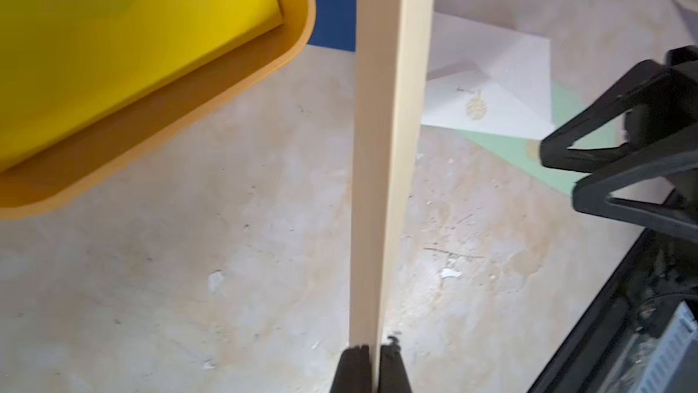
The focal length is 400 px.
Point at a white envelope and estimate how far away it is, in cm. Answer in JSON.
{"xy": [489, 64], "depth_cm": 42.6}
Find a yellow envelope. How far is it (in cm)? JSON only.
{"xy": [21, 32], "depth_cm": 22.3}
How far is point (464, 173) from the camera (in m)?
0.396
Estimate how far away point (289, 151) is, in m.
0.334
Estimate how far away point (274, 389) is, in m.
0.303
